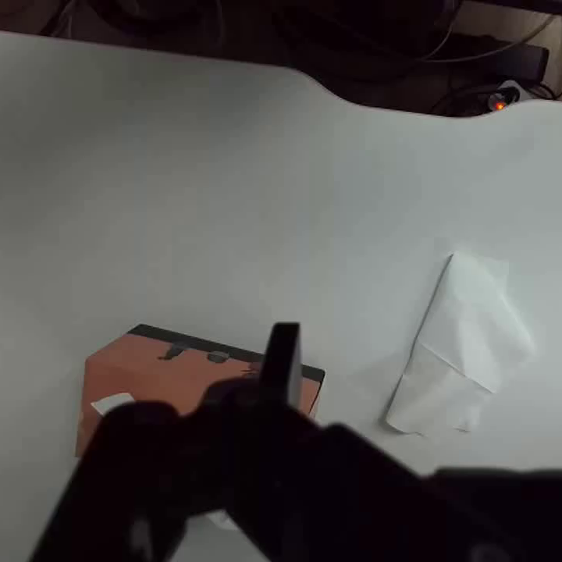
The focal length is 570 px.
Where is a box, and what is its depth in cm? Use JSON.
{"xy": [157, 364], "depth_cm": 61.3}
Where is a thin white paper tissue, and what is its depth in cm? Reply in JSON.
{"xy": [473, 346], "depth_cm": 66.0}
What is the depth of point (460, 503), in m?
0.08
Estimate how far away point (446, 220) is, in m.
0.64
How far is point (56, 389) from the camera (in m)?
0.74
